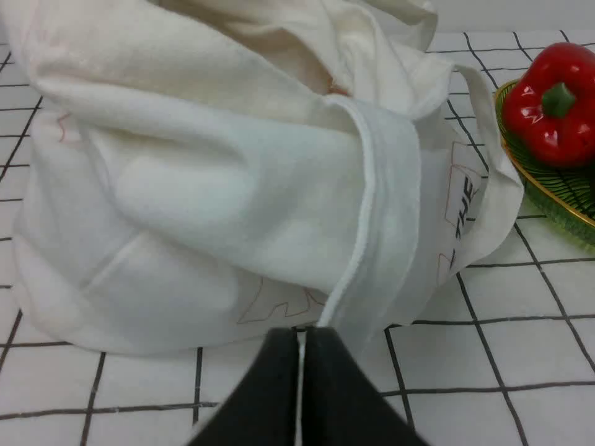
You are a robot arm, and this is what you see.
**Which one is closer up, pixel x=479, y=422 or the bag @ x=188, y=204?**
I'd say the bag @ x=188, y=204.

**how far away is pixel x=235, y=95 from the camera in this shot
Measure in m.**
Around 0.181 m.

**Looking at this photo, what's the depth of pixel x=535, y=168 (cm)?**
About 37.7 cm from the camera.

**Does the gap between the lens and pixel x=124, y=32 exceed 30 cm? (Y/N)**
N

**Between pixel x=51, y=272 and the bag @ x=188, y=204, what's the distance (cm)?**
Approximately 11.1 cm.

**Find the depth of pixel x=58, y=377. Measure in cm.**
Approximately 26.2 cm.

